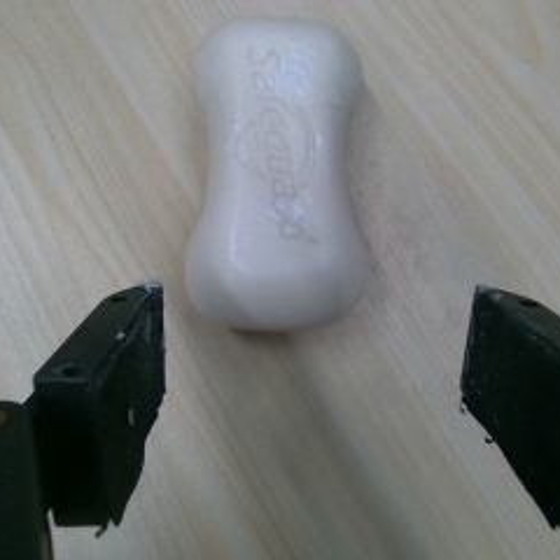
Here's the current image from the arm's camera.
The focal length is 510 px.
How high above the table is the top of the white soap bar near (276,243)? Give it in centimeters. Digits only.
3.1
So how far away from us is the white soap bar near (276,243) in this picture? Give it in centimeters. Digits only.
13.4
